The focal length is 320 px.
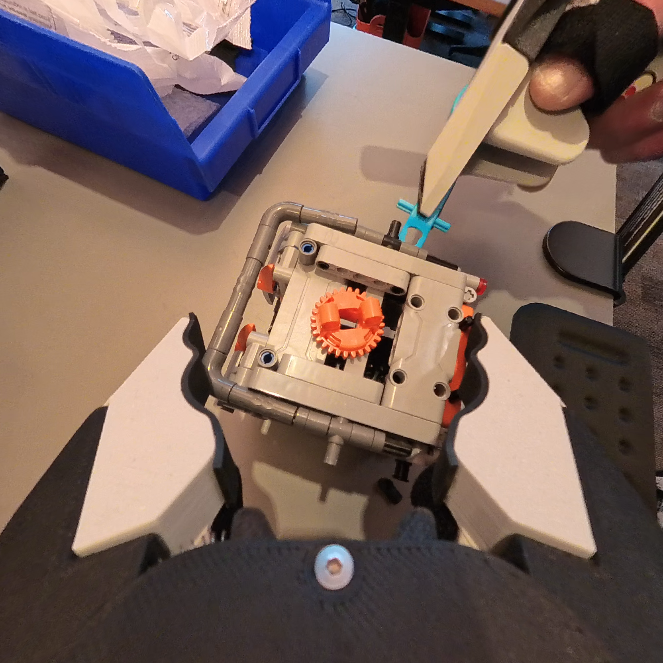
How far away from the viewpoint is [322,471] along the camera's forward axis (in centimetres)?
19.9

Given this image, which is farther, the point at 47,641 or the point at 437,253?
the point at 437,253

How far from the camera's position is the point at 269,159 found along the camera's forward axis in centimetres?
28.5

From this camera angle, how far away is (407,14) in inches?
47.83

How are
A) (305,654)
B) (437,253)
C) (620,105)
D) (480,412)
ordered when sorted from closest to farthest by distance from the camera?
(305,654)
(480,412)
(620,105)
(437,253)

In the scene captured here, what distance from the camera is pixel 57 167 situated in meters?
0.263

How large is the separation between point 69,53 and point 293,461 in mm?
251

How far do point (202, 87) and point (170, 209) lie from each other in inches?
3.65

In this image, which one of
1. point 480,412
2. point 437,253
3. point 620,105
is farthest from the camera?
point 437,253

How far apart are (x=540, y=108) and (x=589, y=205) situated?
21.6 cm

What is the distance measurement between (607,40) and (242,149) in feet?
0.701

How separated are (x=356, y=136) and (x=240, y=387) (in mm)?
279

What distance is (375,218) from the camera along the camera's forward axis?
0.272 m

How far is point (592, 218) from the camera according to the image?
294 mm

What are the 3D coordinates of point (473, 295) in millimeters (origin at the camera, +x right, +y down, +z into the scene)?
(63, -16, 141)

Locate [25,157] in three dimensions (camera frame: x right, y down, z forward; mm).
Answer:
(-242, -137, 263)

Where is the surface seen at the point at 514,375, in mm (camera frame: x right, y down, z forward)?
(53, 13, 93)

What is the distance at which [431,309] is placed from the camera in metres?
0.131

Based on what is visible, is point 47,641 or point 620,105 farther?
point 620,105

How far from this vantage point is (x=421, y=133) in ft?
1.027

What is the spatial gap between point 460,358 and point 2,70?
0.330 m

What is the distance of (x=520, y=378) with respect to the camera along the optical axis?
9.1 centimetres

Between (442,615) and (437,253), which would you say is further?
(437,253)
